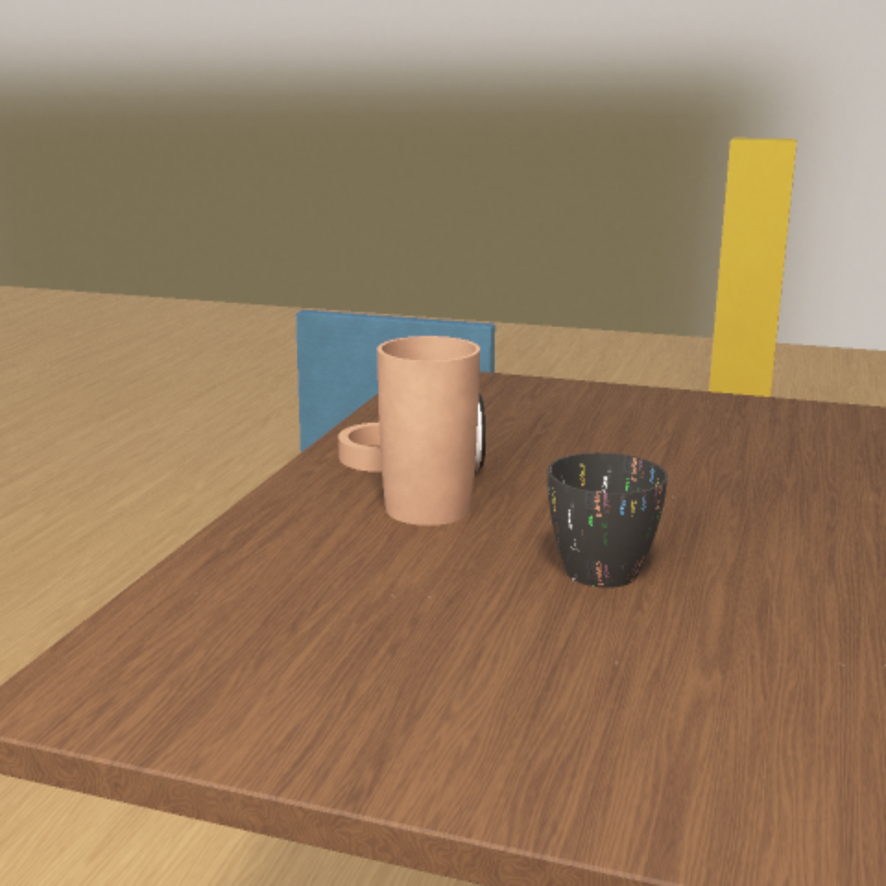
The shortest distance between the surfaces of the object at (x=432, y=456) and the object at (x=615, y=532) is 10.9 cm.
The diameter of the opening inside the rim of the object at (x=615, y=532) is 9.4 cm.
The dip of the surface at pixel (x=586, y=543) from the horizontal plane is 77°.
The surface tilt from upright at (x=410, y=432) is 2°.
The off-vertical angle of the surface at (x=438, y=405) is 1°.
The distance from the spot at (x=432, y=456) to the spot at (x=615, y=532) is 20.3 cm.
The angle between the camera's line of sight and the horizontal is 19°.
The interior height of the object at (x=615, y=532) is 8.8 cm.
